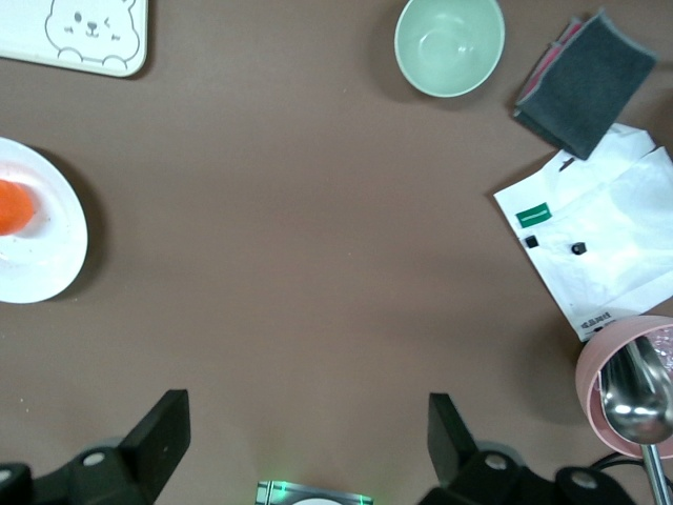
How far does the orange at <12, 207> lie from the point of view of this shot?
The estimated depth of the orange at <12, 207> from the camera is 51.4 cm.

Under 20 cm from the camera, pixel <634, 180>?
no

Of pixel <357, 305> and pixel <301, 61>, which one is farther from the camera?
Of the pair pixel <301, 61> and pixel <357, 305>, the one farther out is pixel <357, 305>.

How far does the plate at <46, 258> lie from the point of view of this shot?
The range from the camera to the plate at <46, 258> is 57.5 cm.

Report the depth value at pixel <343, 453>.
The picture puts pixel <343, 453> at a depth of 66.1 cm.

